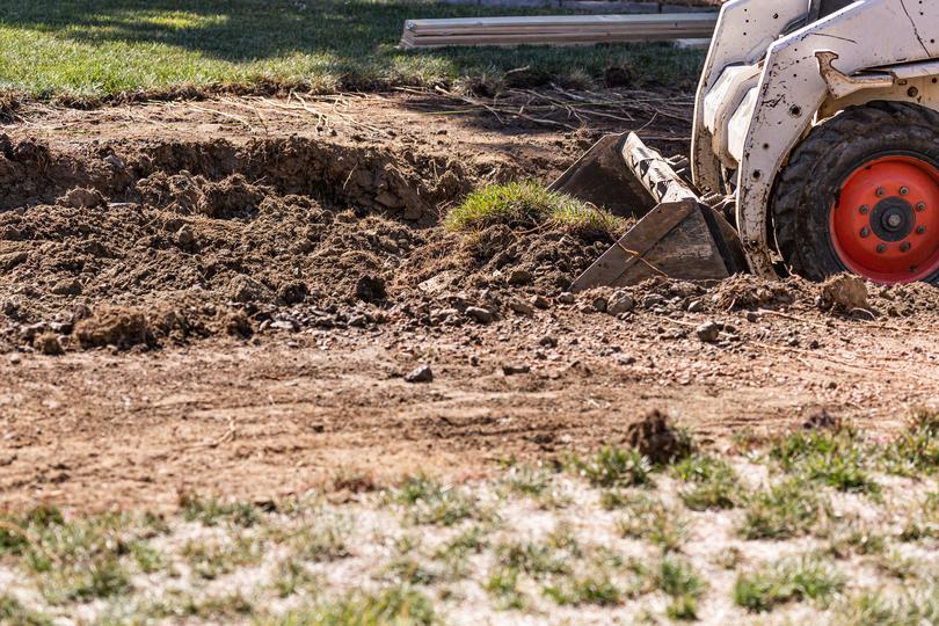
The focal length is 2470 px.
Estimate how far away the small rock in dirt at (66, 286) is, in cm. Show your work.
Opposite edges: (51, 287), (82, 287)
True span ~ 15.9 cm
Span in pixels = 82 - 51 = 31 px
Distance from the camera = focal length * true span / span in pixels = 2470 * 15.9 / 31 = 1266.9 cm
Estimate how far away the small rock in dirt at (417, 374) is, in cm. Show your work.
Opposite edges: (404, 377), (433, 376)
True span ~ 12.3 cm
Span in pixels = sqrt((433 - 404)**2 + (377 - 376)**2) = 29 px
Distance from the camera = focal length * true span / span in pixels = 2470 * 12.3 / 29 = 1047.6 cm
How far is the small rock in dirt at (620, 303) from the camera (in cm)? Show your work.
Opposite edges: (607, 304), (634, 304)
True span ~ 13.7 cm
Span in pixels = 634 - 607 = 27 px
Distance from the camera = focal length * true span / span in pixels = 2470 * 13.7 / 27 = 1253.3 cm
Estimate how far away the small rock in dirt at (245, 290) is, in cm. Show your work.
Opposite edges: (227, 291), (269, 291)
True span ~ 21.3 cm
Span in pixels = 269 - 227 = 42 px
Distance from the camera = focal length * true span / span in pixels = 2470 * 21.3 / 42 = 1252.6 cm
